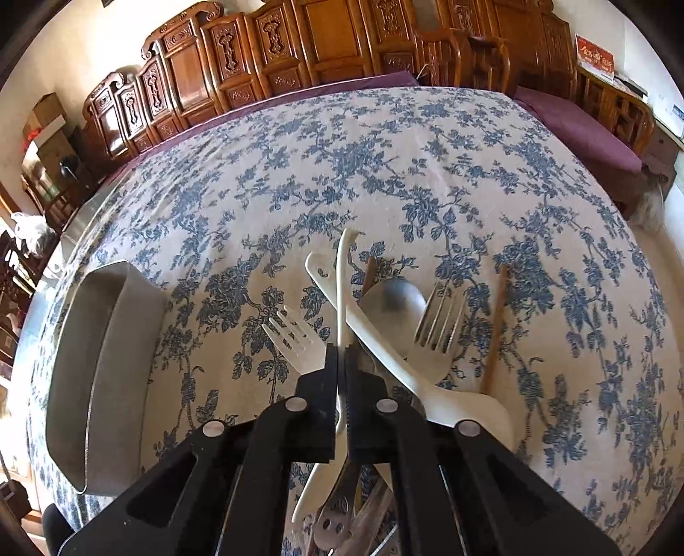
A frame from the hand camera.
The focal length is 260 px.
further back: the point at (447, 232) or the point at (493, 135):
The point at (493, 135).
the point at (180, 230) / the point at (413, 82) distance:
90.8 cm.
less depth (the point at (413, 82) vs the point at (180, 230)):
The point at (180, 230).
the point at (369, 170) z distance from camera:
25.3 cm.
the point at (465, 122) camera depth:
29.1 cm.
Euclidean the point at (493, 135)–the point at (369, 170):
19.7 cm.
